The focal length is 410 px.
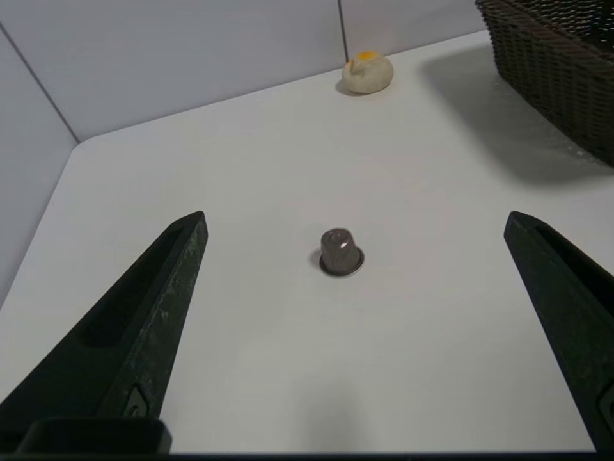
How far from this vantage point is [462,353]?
255mm

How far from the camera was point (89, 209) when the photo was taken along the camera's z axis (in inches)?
18.06

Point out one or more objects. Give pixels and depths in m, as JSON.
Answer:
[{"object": "dark capsule", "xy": [341, 251], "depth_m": 0.308}]

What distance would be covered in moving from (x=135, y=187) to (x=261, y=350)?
0.275 m

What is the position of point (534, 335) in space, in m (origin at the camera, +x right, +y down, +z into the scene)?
(0.142, 0.066, 0.253)

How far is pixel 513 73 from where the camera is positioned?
0.436 m

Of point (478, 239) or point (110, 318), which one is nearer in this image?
point (110, 318)

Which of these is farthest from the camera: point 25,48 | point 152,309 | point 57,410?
point 25,48

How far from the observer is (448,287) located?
0.291m

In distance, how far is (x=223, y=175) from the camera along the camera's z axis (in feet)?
1.483

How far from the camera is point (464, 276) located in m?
0.294

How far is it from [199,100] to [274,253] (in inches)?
13.19

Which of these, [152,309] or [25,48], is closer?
[152,309]

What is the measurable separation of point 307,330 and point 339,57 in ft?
1.397

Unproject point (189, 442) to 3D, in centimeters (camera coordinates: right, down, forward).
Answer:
(-7.2, 13.0, 25.4)

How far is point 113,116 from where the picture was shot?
58.3 cm

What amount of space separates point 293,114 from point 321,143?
82 millimetres

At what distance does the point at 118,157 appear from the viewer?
0.531 meters
